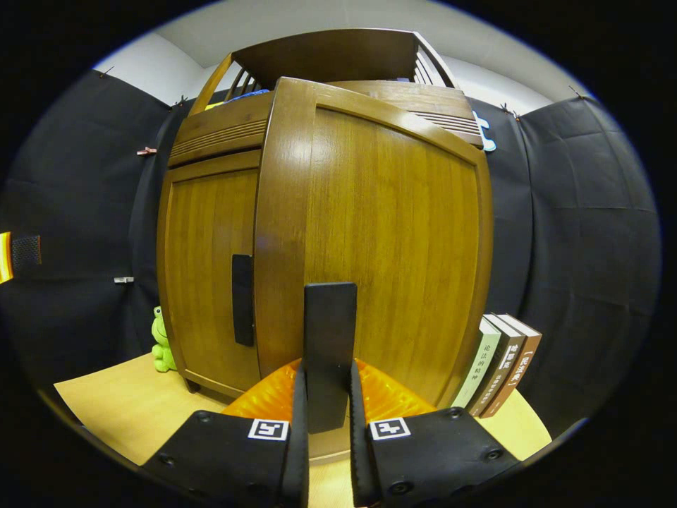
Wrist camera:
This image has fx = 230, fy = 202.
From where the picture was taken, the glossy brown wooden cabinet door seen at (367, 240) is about 17cm away.
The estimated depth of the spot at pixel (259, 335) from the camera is 13cm.
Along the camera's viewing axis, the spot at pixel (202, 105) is 37cm out.
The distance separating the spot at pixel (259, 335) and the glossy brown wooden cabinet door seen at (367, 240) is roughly 11cm.
